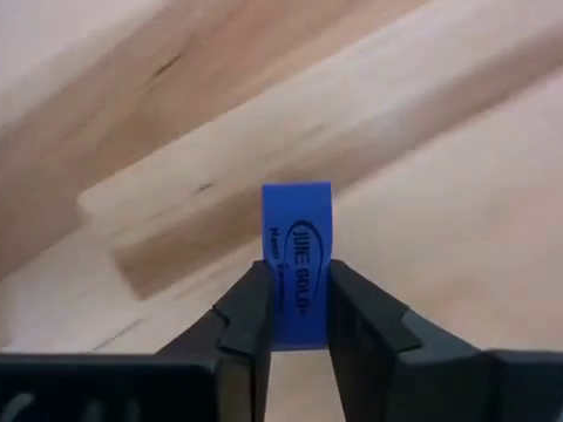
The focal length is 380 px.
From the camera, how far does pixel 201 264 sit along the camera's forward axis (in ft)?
0.44

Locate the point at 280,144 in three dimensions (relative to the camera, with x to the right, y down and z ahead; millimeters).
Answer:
(0, -23, 131)

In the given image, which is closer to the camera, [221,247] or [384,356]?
[384,356]

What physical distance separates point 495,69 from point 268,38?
80 mm

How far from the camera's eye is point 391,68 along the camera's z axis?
0.431 ft

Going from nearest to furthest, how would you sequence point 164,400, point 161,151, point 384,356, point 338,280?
point 164,400 < point 384,356 < point 338,280 < point 161,151

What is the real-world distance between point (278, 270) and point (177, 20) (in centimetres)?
9.0

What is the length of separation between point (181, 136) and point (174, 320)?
0.213 ft

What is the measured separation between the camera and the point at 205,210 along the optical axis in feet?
0.43

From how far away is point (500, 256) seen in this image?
14.1 cm

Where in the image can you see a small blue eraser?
(297, 239)

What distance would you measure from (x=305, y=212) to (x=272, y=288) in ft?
0.08

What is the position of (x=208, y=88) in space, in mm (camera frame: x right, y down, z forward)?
(-25, -41, 127)

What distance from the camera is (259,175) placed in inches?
5.17

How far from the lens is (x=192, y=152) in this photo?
0.423ft

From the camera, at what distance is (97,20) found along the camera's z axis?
0.12m

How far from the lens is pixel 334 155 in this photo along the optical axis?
133 millimetres

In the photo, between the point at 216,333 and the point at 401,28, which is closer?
the point at 216,333
